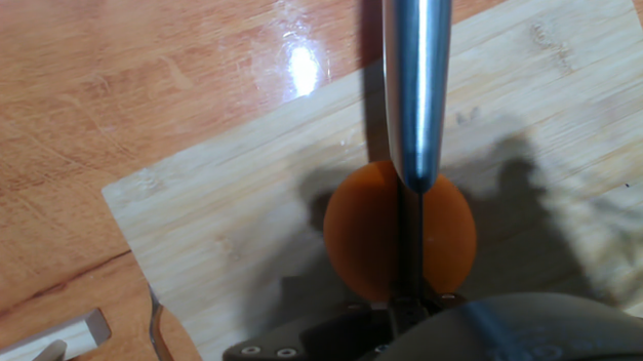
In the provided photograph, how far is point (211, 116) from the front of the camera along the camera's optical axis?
0.957ft

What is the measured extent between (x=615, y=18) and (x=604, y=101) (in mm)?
48

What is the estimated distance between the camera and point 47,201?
295mm

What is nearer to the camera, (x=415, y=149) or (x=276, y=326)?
(x=415, y=149)

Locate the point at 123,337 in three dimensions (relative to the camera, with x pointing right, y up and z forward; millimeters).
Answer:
(-129, -102, 305)

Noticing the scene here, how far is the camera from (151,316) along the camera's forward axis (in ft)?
0.98

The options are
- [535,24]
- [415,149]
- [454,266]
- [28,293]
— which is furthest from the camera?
[28,293]

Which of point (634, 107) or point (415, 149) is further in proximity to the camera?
point (634, 107)

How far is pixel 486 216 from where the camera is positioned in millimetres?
283

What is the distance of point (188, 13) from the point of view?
0.937 feet

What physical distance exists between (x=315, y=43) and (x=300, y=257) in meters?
0.13

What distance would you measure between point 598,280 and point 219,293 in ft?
0.77

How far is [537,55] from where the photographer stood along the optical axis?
274 millimetres

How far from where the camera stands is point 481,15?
0.893 feet

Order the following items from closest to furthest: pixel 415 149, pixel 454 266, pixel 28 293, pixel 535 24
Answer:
pixel 415 149 → pixel 454 266 → pixel 535 24 → pixel 28 293

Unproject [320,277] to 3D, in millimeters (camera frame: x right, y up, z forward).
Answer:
(-1, -60, 286)

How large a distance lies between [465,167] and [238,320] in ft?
0.55

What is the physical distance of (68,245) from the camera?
0.30 metres

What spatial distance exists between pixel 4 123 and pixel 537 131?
32.6 centimetres

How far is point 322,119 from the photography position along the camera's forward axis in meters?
0.28

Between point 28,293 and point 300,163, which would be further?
point 28,293

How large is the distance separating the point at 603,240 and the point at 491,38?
0.14 m

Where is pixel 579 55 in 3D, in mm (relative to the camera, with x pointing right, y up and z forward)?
(153, 74, 274)
